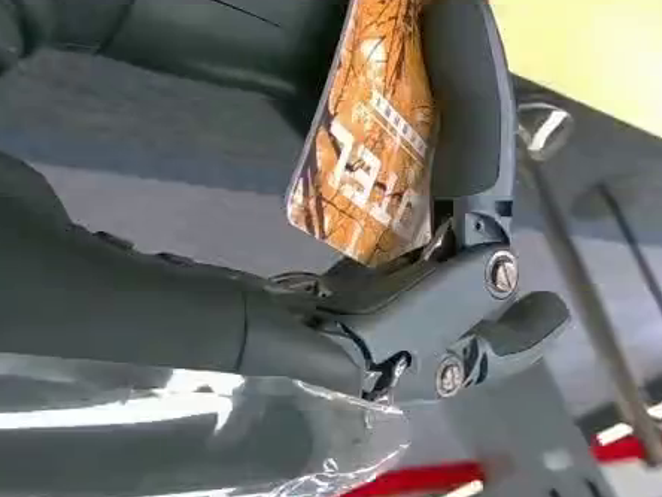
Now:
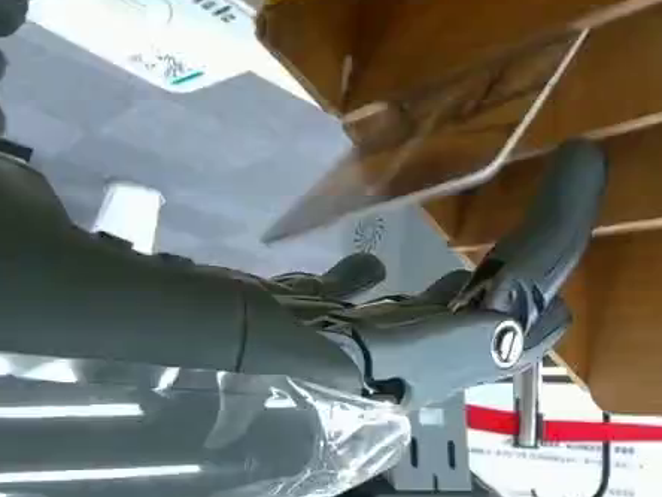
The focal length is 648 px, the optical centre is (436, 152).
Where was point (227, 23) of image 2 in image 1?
out of view
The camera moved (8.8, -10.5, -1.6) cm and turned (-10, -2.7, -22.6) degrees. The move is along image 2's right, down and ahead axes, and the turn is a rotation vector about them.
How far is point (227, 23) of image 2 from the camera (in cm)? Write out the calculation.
In image 1: out of view, so can't triangulate
Depth ≈ 21.9 cm
